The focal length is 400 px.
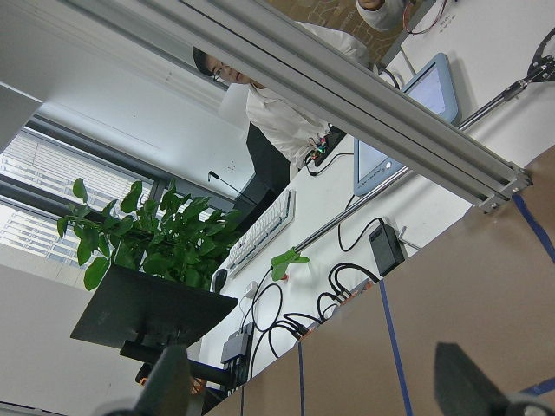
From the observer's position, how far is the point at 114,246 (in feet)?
9.288

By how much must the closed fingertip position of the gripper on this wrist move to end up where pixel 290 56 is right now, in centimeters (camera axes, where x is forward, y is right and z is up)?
(21.5, -0.2, 19.9)

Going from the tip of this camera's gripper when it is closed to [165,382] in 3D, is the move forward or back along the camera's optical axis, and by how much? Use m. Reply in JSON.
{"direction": "back", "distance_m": 0.041}

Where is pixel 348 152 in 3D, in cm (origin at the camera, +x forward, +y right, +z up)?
(109.5, 18.7, 15.0)

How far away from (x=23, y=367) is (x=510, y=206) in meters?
2.408

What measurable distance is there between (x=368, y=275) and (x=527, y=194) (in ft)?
1.029

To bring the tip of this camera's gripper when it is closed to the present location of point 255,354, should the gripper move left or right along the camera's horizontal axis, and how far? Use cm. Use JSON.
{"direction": "left", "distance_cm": 7.6}

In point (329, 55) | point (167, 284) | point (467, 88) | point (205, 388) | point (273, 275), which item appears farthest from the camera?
point (205, 388)

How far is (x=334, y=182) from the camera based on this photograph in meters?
1.098

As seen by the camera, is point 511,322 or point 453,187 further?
point 453,187

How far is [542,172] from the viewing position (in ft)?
1.559

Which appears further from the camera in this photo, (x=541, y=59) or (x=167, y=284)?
(x=167, y=284)

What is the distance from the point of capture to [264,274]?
1.268 metres

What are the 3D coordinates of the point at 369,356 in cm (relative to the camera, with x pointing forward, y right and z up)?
(61.2, 13.7, -22.6)

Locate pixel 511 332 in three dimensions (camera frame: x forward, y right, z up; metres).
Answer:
(0.437, 0.252, -0.136)

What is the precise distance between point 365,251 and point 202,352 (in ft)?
2.882

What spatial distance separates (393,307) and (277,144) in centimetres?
108.0

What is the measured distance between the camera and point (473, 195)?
19.53 inches

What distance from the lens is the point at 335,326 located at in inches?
28.21

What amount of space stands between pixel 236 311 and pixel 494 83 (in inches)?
38.96

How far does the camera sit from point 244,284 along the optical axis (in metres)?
1.385

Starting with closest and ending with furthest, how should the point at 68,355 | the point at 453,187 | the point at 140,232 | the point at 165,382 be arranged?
the point at 165,382 < the point at 453,187 < the point at 68,355 < the point at 140,232

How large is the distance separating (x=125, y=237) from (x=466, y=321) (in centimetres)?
269.5

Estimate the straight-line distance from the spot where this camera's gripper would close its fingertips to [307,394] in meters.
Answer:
0.613

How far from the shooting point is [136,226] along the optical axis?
2.910m

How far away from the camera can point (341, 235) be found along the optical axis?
3.151ft

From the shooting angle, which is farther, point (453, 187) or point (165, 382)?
point (453, 187)
